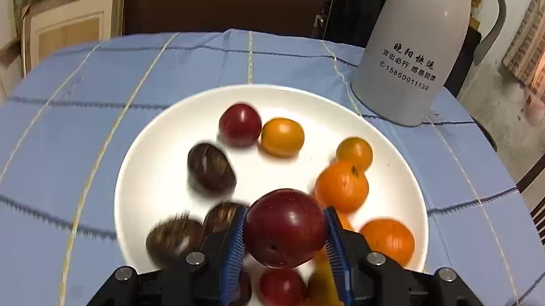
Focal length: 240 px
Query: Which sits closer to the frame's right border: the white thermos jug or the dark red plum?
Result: the white thermos jug
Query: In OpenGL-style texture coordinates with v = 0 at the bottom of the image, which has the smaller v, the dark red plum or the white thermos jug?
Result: the dark red plum
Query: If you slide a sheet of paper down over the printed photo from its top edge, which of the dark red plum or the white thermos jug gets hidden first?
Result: the white thermos jug
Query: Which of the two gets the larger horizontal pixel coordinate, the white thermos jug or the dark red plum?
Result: the white thermos jug
